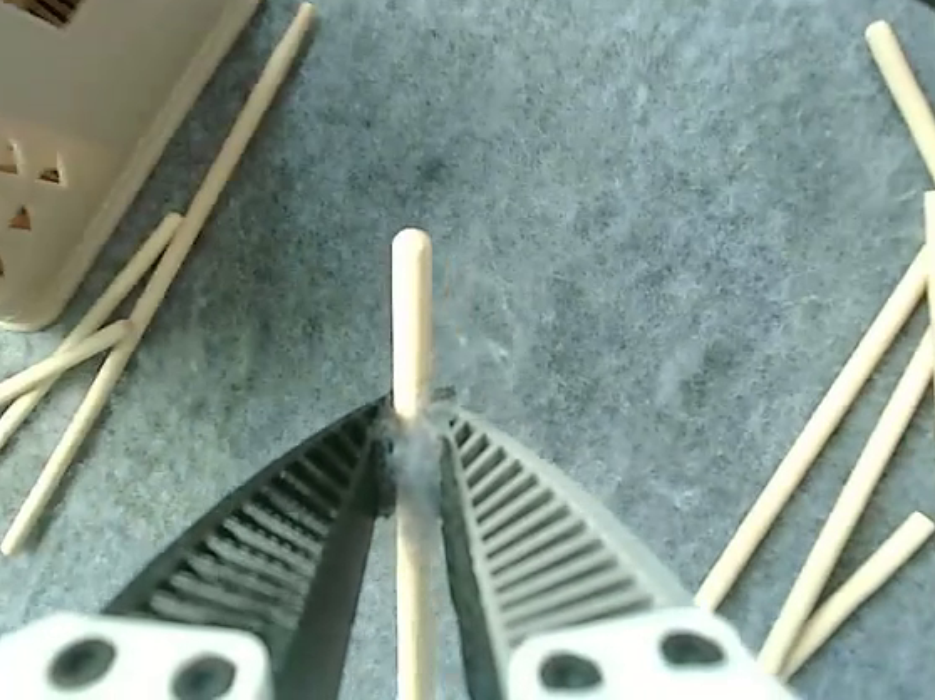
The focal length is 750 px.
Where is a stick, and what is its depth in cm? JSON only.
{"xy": [258, 101], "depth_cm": 21.9}
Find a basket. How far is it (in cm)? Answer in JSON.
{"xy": [54, 62], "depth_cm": 17.7}
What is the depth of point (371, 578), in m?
0.214
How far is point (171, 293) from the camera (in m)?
0.229
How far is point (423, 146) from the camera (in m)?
0.211
